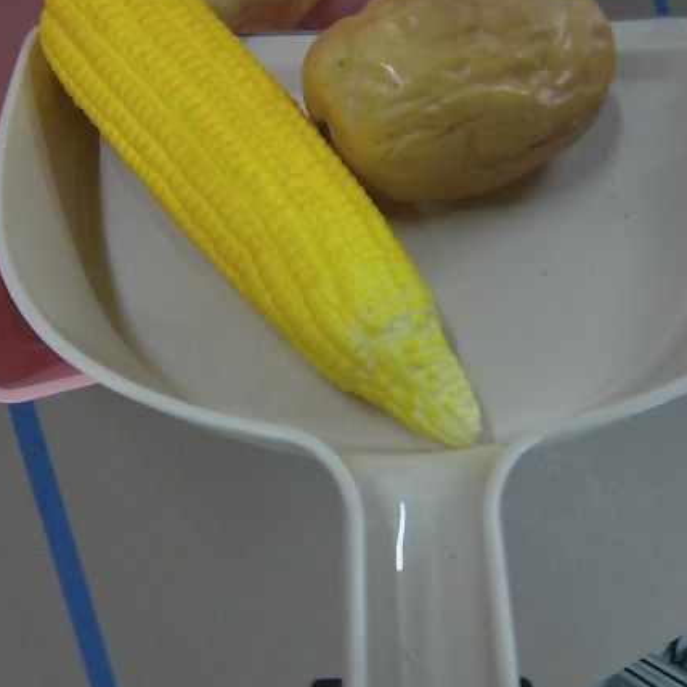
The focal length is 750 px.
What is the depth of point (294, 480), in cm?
36.6
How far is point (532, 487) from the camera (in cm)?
42.6
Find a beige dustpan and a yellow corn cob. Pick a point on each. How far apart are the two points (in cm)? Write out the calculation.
Beige dustpan: pixel (625, 300), depth: about 20.7 cm
Yellow corn cob: pixel (239, 186), depth: about 18.5 cm
Difference across the image: about 10.7 cm
Depth difference = 20.7 - 18.5 = 2.2 cm
Distance = sqrt(difference across the image^2 + depth difference^2) = sqrt(10.7^2 + 2.2^2) = 10.9 cm
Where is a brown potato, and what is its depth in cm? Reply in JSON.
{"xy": [464, 82], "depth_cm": 19.6}
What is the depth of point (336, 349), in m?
0.173
